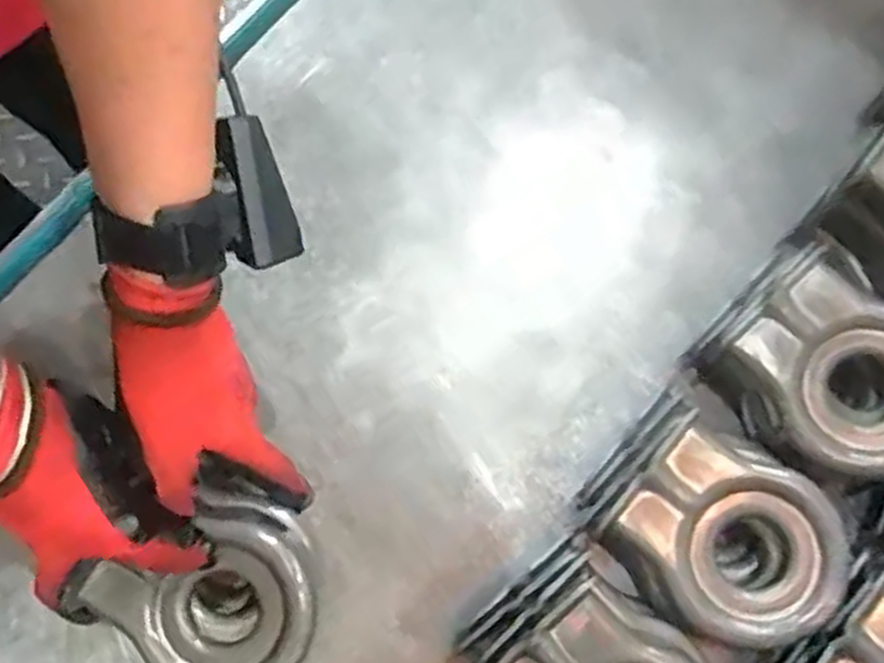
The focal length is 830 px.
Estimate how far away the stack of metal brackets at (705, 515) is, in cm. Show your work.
Edges: (609, 465), (837, 609)
True span: about 15.5 cm
Apparent span = sqrt((837 - 609)^2 + (609 - 465)^2) = 270 px
Depth = focal length * true span / apparent span = 830 * 15.5 / 270 = 47.6 cm
